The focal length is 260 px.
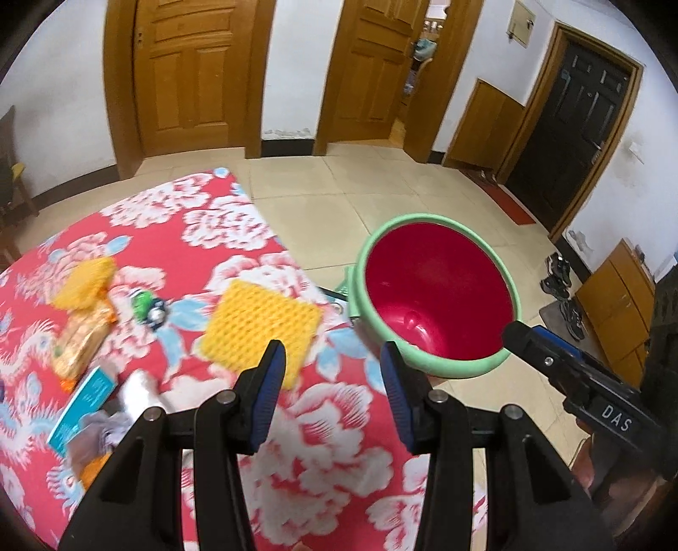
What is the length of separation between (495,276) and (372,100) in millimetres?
1974

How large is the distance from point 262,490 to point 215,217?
0.288 meters

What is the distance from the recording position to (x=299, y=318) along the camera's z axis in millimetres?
207

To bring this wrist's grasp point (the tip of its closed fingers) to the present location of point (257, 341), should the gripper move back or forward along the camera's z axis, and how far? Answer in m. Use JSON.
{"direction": "forward", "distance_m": 0.056}

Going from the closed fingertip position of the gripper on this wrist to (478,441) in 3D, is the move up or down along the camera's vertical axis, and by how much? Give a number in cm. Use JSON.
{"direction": "down", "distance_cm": 1.7}

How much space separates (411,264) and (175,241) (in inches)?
14.66

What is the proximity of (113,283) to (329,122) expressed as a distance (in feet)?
5.358

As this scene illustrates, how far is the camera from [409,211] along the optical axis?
1.400m

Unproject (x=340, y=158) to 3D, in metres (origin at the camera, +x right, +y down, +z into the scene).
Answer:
(0.028, -0.834, 1.661)

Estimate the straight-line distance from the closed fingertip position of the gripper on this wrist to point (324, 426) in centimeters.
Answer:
8.2

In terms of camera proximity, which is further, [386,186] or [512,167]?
[512,167]

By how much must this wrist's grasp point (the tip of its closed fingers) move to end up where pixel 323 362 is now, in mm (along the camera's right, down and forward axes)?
(-10, 31, 71)

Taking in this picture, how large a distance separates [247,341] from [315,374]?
5.8cm

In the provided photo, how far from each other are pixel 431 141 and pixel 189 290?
2142mm

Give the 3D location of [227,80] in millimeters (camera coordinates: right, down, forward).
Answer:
(-676, -1241, 1168)

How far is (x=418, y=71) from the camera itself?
7.306 ft

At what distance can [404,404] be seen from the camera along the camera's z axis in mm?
79

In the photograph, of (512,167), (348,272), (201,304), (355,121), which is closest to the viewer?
(201,304)

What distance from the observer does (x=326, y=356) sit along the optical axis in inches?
8.08

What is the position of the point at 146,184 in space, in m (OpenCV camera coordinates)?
(-1.138, -0.576, 1.186)

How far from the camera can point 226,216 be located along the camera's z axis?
29.2 cm

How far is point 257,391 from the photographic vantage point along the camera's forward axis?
81 millimetres

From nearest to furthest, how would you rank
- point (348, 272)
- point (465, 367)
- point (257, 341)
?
point (257, 341) → point (465, 367) → point (348, 272)

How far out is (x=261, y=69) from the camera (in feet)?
3.429

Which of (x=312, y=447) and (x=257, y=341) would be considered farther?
(x=257, y=341)

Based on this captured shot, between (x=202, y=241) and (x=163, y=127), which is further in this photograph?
(x=163, y=127)

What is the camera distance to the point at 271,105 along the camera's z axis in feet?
4.103
